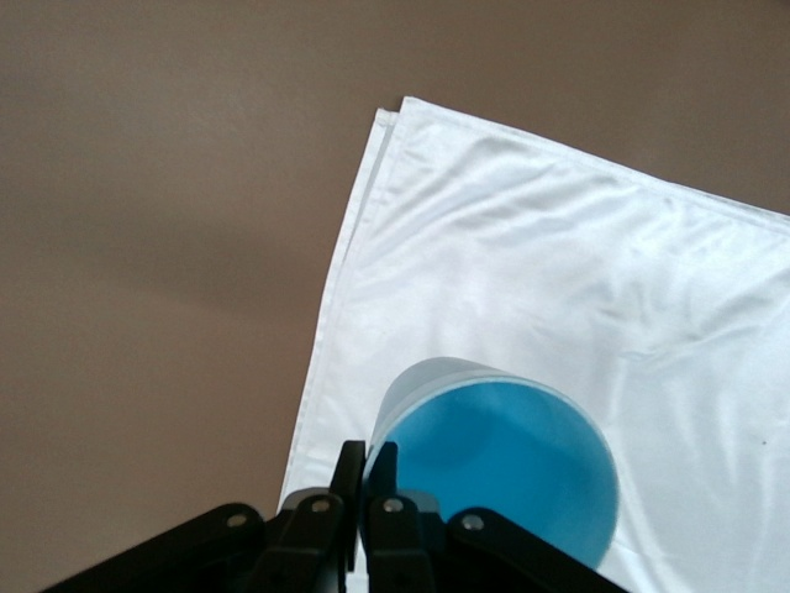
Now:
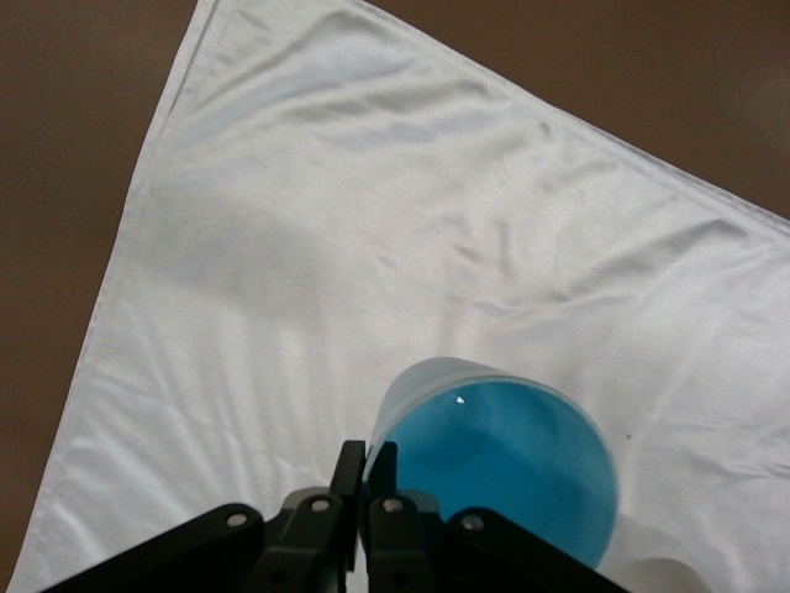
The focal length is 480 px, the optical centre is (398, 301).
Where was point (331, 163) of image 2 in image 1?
[490, 260]
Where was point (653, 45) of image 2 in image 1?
[755, 118]
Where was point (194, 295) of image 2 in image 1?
[384, 384]
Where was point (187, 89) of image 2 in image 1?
[364, 219]
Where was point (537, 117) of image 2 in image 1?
[660, 195]
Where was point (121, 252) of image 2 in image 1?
[320, 358]
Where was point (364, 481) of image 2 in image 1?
on the gripper
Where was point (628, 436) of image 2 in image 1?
[764, 443]
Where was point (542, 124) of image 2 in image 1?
[665, 199]
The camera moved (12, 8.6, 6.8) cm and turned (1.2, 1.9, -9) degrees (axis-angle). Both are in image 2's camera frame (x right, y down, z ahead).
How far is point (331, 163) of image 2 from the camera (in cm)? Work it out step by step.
Same point in image 1: (490, 260)
Lens distortion: small
With the camera's turn undone = (490, 260) rotated by (-1.2, -1.9, 9) degrees = (478, 284)
Parallax in x = 478 - 331 = 147 px
Pixels from centre = 478 - 398 = 80 px
Depth = (focal length * move right - pixels from centre * move ahead) / parallax = (480 * 12 - 80 * 6.8) / 147 = (5760 - 544) / 147 = 5216 / 147 = 35.5 cm
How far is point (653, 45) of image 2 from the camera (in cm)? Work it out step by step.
Same point in image 1: (755, 118)
Lens distortion: small
With the camera's turn undone = (755, 118) rotated by (-1.2, -1.9, 9) degrees = (751, 189)
Parallax in y = 189 - 45 = 144 px
Pixels from centre = 189 - 301 = -112 px
Depth = (focal length * move down - pixels from centre * move ahead) / parallax = (480 * 8.6 - (-112) * 6.8) / 144 = (4128 - (-761.6)) / 144 = 4889.6 / 144 = 34.0 cm
